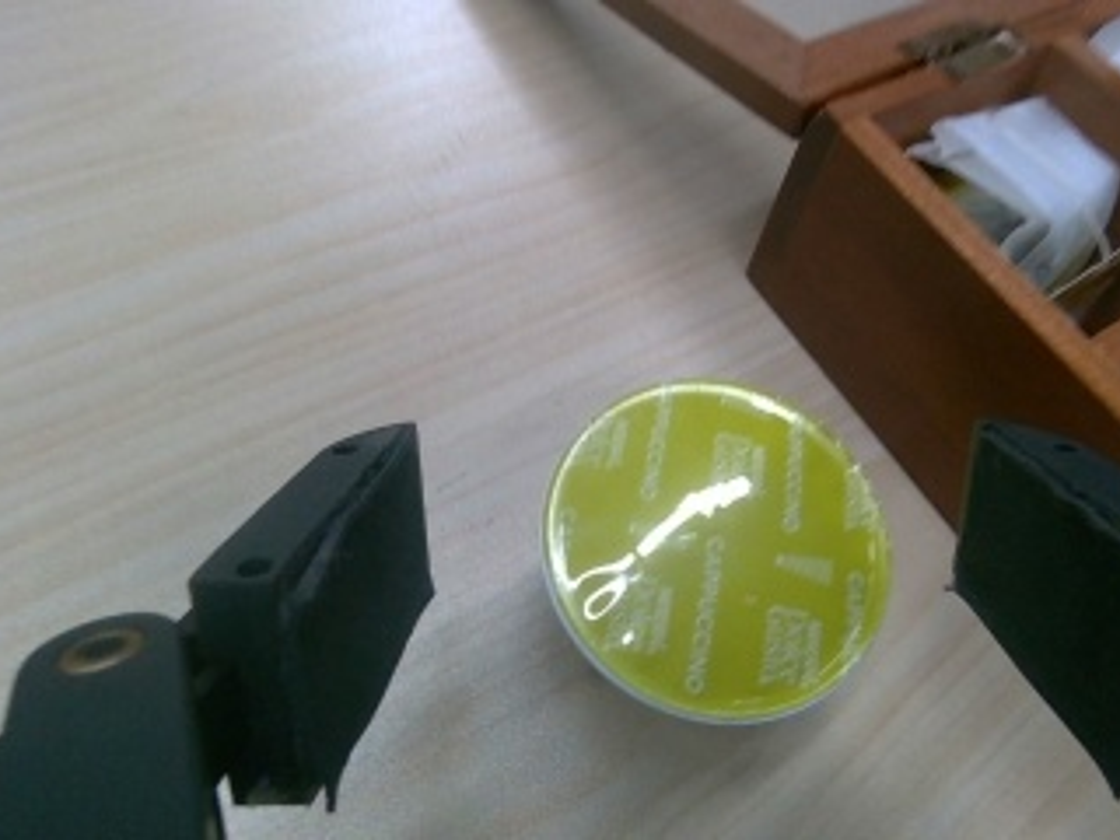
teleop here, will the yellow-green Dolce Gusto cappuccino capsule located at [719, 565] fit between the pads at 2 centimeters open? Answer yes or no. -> no
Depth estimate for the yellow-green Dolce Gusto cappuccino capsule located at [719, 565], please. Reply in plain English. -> The yellow-green Dolce Gusto cappuccino capsule located at [719, 565] is at a depth of 4.3 inches.
